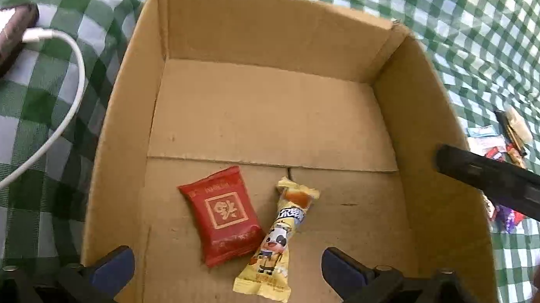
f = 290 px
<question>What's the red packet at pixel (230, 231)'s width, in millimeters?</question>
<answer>47</answer>
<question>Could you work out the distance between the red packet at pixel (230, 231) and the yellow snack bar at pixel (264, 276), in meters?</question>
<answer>0.049</answer>
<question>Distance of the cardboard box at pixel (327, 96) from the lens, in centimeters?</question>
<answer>31.3</answer>
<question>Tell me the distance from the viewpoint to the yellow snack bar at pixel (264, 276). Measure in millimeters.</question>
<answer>193</answer>
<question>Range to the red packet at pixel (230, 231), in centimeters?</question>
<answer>22.6</answer>
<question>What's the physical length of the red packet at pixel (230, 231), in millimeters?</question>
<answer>71</answer>
